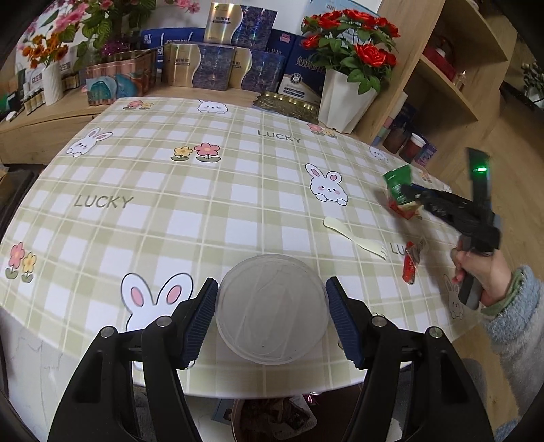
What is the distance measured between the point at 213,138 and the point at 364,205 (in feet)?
0.954

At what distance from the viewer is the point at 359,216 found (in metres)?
0.317

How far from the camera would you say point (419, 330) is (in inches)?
8.40

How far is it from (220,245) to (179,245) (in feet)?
0.146

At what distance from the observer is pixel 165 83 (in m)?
0.554

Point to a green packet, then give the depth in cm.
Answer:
[397,180], 29.1 cm

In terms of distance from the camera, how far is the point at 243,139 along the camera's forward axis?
1.174 ft

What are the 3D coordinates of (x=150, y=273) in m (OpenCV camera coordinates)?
(-0.117, 0.046, 0.176)

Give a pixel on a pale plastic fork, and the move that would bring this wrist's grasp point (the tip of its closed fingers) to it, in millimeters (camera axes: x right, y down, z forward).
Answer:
(370, 246), offset (147, -5, 151)

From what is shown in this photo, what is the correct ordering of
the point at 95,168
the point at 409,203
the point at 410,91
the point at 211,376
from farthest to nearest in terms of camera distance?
1. the point at 410,91
2. the point at 409,203
3. the point at 95,168
4. the point at 211,376

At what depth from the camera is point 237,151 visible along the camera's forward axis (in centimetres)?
33.0

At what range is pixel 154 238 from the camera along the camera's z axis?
199 millimetres

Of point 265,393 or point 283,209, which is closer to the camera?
point 265,393

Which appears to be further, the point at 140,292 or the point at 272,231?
the point at 272,231

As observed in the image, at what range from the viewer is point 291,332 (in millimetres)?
116

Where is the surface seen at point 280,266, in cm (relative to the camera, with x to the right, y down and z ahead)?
(0.7, 2.7, 14.0)

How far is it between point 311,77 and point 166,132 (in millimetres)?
612

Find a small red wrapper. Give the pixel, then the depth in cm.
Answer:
(410, 265), 27.1 cm

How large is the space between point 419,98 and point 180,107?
3.396 ft

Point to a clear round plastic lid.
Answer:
[272, 309]

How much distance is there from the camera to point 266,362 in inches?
4.19
